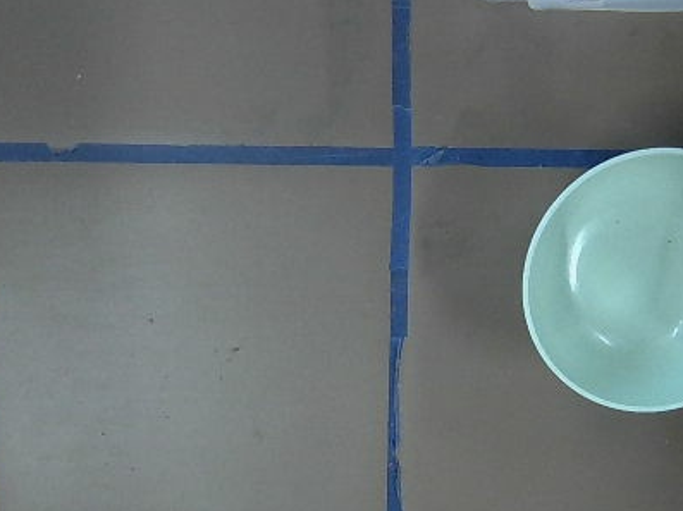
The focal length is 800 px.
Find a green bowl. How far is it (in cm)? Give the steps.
Position in the image: (656, 265)
Edges: (655, 148), (655, 410)
Apparent span = 410 - 148 = 262 px
Physical span: about 13.4 cm
Distance from the camera = focal length * physical span / apparent span = 800 * 13.4 / 262 = 40.9 cm
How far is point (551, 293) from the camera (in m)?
0.438
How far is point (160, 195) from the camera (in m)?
0.440
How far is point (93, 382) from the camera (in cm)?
46.2
